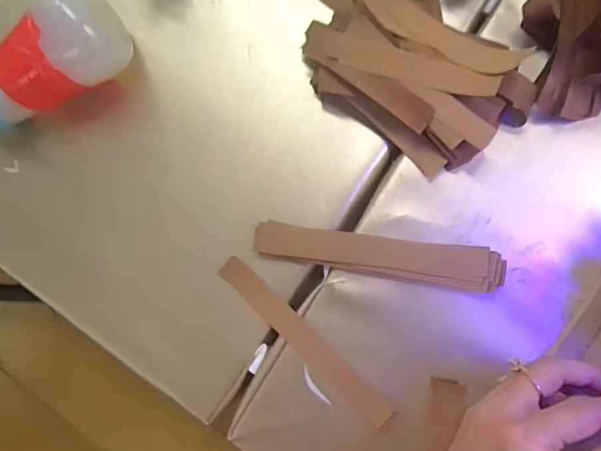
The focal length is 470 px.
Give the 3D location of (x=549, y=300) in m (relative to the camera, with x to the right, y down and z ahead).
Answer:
(0.175, 0.053, 0.318)

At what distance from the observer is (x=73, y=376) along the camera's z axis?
1.203 metres

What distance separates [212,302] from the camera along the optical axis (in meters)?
0.408

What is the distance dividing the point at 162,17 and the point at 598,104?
0.330m

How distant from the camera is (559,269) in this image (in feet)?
1.045

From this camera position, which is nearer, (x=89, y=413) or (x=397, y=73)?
(x=397, y=73)

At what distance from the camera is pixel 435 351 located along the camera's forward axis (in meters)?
0.329

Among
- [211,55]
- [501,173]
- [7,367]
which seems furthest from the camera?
[7,367]

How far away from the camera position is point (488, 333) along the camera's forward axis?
12.65 inches

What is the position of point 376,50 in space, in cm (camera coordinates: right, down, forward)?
(5.2, -11.7, 31.1)

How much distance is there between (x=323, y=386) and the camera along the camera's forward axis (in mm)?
344

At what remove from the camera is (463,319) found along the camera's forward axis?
325mm

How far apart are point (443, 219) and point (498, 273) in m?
0.054

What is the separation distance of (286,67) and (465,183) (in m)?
0.162

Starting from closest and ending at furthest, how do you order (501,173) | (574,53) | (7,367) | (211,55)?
(574,53) < (501,173) < (211,55) < (7,367)

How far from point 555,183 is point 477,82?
97mm

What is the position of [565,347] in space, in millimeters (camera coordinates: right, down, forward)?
(182, 84, 309)

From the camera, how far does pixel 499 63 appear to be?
0.968ft

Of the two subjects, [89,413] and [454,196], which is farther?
[89,413]

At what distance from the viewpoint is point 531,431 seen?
8.77 inches

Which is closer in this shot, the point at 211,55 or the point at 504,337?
the point at 504,337

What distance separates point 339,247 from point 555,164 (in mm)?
167

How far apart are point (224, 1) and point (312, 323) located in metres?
0.260
